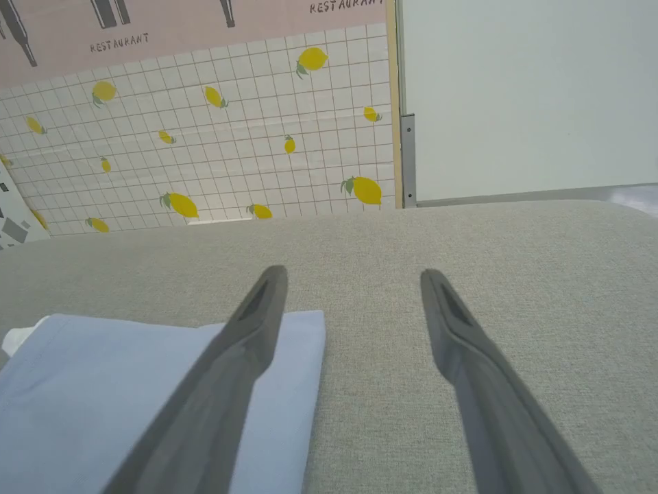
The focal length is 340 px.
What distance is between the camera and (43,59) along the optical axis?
3.036 feet

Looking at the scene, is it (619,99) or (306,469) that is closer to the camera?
(306,469)

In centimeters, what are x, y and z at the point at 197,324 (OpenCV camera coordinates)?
(-12.2, 7.2, 31.9)

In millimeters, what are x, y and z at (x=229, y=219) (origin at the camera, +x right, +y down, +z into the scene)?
(-325, -91, 1125)

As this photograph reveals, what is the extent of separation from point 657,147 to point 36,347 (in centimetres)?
151.7

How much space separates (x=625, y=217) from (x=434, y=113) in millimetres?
748

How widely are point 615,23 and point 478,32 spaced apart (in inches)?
14.53

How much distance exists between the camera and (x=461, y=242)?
0.383 meters

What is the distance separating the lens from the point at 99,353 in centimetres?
26.2

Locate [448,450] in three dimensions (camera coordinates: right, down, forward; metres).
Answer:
(0.069, 0.117, 0.191)

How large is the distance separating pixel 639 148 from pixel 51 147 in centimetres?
185.8

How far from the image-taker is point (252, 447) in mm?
208

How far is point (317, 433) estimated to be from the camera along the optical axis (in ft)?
0.710

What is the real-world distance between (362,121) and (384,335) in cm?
76.1

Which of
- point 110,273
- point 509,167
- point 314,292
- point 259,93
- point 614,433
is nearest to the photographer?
point 614,433

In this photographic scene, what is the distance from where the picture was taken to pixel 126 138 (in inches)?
40.24

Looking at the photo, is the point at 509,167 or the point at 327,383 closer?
the point at 327,383

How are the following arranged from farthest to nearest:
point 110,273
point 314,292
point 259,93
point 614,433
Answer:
point 259,93, point 110,273, point 314,292, point 614,433

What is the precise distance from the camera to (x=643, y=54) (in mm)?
883

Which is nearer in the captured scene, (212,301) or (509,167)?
(212,301)

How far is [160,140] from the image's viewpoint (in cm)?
101.3

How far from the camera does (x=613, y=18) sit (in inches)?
33.58

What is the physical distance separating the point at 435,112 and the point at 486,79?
168 millimetres
